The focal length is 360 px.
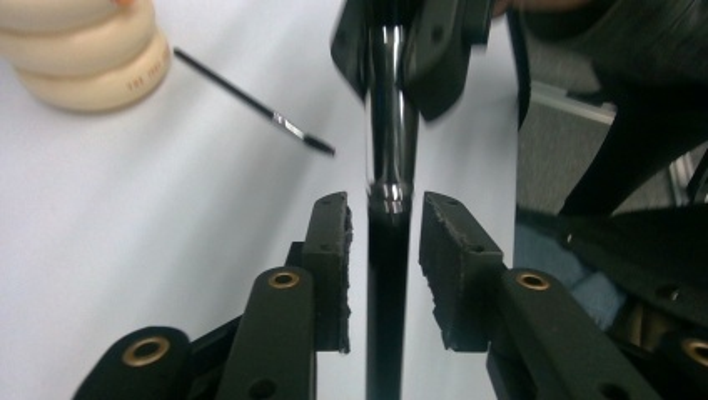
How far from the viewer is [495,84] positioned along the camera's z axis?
33.5 cm

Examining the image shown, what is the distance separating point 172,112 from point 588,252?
0.411 meters

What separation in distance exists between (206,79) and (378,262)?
256mm

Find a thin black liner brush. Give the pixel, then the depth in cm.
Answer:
[251,100], 28.8 cm

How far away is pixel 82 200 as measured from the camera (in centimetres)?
23.3

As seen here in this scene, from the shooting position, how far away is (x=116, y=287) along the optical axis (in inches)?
8.26

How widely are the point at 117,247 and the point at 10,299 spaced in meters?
0.057

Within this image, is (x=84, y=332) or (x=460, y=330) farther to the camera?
(x=84, y=332)

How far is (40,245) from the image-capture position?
0.216m

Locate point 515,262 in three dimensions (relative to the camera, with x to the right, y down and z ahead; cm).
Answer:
(15.7, 6.1, 35.3)

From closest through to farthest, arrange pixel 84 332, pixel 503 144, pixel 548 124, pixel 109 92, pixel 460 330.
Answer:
1. pixel 460 330
2. pixel 84 332
3. pixel 109 92
4. pixel 503 144
5. pixel 548 124

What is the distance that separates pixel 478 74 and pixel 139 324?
332mm

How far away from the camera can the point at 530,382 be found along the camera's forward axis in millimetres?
65

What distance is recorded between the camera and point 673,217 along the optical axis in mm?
413

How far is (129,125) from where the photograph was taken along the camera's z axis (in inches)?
10.46

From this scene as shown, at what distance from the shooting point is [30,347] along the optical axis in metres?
0.191

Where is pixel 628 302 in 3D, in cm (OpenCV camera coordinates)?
(24.8, 9.3, 32.5)

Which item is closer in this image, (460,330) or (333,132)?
(460,330)

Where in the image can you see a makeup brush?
[388, 125]
